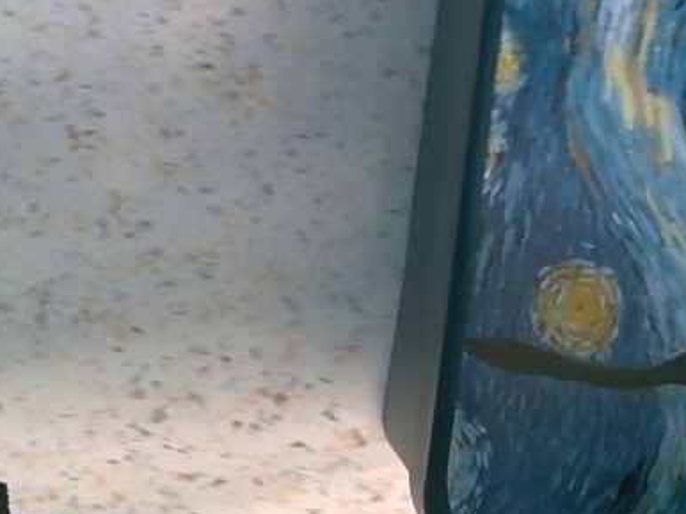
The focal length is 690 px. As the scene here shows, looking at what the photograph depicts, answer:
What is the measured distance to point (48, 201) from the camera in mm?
166

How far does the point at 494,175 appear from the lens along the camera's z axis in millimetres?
95

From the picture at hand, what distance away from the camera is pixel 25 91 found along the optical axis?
0.554 ft

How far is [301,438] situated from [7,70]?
0.378 ft

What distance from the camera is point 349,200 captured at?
6.69 inches

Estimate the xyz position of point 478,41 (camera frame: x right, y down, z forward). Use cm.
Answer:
(1.9, -3.0, 9.7)

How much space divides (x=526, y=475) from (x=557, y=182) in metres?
0.039

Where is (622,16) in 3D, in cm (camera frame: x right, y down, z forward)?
(3.9, -3.3, 9.7)

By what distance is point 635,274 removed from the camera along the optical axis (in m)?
0.093

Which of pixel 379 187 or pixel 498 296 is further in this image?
pixel 379 187

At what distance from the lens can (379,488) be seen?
0.164m

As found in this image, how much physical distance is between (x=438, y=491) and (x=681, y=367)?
0.037m

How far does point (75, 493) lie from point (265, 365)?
54mm

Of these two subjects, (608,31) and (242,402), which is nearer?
(608,31)

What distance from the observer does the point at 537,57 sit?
9.6 centimetres

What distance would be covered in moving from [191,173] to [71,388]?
0.059 m

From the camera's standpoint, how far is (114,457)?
16.1cm

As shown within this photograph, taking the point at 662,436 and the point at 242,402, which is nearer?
the point at 662,436

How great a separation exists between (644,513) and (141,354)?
11.5 cm

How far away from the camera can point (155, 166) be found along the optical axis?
0.168 metres

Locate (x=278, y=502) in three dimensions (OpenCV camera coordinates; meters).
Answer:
(-0.015, 0.058, 0.162)
